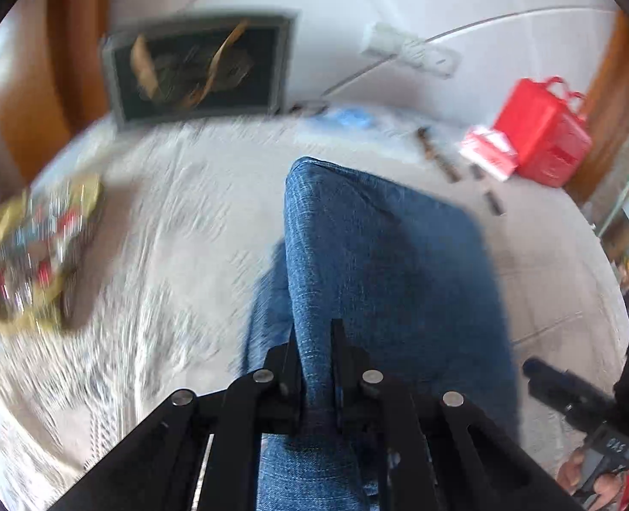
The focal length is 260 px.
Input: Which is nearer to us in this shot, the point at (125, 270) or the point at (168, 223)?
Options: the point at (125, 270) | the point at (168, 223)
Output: the point at (125, 270)
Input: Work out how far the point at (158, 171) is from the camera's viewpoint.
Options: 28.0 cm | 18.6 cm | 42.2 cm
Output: 28.0 cm
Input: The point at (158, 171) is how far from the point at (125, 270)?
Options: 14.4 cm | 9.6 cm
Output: 14.4 cm
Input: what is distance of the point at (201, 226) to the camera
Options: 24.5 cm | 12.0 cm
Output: 24.5 cm
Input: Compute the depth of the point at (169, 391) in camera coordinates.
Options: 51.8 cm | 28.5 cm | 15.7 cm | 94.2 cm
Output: 15.7 cm
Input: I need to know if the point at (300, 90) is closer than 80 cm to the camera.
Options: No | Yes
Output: Yes
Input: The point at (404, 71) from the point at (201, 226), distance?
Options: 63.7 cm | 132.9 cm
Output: 63.7 cm
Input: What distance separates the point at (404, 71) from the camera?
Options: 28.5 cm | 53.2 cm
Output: 53.2 cm
